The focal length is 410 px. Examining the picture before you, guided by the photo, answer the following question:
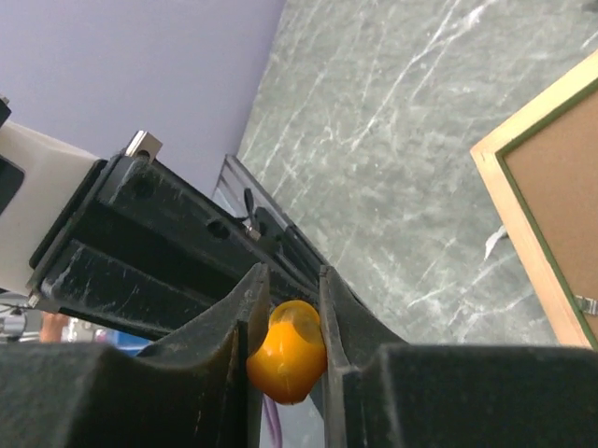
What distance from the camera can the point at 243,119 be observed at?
716mm

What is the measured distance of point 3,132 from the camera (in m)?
0.13

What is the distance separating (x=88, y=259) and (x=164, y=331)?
39 millimetres

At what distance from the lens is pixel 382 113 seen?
0.40 metres

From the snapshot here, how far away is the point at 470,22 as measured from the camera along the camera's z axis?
12.64 inches

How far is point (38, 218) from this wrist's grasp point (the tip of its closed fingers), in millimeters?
97

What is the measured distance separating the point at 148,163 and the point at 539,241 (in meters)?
0.22

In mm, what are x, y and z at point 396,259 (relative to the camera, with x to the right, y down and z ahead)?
(87, 31, 356)

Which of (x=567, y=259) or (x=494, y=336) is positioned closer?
(x=567, y=259)

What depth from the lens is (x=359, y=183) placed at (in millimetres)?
415

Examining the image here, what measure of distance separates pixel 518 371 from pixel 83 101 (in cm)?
69.1

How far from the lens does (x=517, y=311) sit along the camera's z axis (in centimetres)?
25.9

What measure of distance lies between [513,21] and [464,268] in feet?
0.60

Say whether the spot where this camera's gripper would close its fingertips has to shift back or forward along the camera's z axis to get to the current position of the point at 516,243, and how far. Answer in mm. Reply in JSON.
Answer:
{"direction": "forward", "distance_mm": 95}

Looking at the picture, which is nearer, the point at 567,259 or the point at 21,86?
the point at 567,259

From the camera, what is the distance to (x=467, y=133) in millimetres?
309

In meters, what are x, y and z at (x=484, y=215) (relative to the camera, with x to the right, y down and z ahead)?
(0.134, -0.006, 0.288)

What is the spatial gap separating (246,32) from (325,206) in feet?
1.20

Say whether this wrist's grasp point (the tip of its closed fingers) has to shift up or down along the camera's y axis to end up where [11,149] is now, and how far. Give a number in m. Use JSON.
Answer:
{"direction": "up", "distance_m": 0.043}

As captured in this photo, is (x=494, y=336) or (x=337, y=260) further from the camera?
(x=337, y=260)

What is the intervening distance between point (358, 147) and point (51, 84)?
1.493 feet

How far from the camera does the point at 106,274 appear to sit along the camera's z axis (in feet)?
0.49

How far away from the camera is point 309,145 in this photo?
1.669 ft

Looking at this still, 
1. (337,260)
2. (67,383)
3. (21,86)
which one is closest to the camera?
(67,383)

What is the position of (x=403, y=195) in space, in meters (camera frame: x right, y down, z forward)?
(0.094, -0.026, 0.360)

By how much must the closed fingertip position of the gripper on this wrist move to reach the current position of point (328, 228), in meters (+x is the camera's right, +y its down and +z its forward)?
(0.034, -0.013, 0.301)

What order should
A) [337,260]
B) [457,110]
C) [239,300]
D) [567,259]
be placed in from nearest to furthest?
[239,300], [567,259], [457,110], [337,260]
